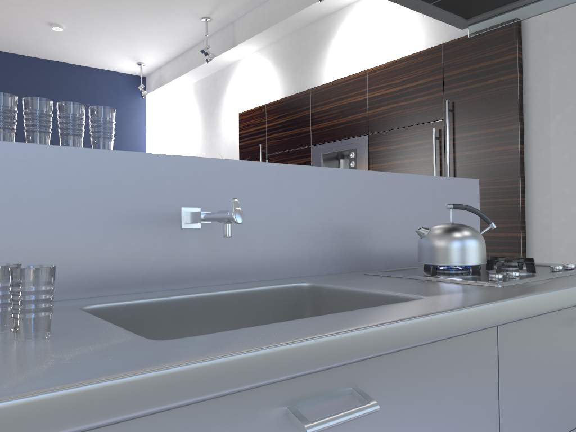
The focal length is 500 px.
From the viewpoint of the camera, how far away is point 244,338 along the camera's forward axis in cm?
81

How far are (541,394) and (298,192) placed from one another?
0.94 metres

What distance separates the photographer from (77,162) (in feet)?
4.22

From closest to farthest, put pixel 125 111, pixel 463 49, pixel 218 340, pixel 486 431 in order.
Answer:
pixel 218 340
pixel 486 431
pixel 463 49
pixel 125 111

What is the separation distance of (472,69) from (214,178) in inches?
114

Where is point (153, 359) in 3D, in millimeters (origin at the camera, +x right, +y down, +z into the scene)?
(-185, 198, 686)

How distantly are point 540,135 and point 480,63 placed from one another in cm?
71

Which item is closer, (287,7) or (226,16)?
(287,7)

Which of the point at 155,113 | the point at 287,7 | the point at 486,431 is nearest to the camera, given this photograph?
the point at 486,431

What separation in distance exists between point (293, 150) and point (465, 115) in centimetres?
208

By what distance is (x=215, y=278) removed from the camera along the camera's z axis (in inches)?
60.1

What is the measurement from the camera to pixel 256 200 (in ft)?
5.33

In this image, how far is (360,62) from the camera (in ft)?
15.4

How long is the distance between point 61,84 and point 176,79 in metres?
1.71

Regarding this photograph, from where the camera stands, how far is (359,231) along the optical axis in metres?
1.92

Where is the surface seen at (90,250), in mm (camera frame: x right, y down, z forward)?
(-516, 89, 1301)

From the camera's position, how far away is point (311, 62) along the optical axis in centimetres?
527

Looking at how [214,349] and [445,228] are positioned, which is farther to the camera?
[445,228]

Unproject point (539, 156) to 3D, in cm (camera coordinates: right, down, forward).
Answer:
(171, -40, 339)

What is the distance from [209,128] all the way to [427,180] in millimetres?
5231

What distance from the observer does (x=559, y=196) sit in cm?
329

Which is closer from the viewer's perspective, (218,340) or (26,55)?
(218,340)

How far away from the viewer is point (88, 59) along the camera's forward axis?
7203 mm
